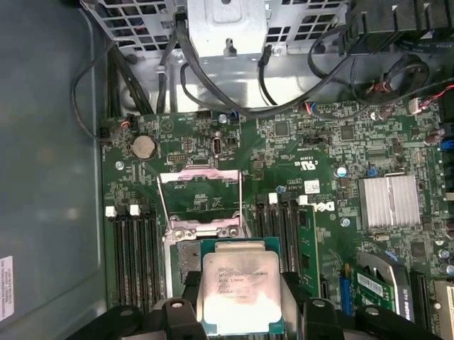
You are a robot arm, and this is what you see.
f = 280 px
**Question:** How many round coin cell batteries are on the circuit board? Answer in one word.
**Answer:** One

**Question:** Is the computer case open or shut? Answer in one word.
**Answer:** Open

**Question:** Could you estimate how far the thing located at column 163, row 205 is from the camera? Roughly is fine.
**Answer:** The depth is 23 centimeters.

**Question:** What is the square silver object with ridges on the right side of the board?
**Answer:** It is a heat sink.

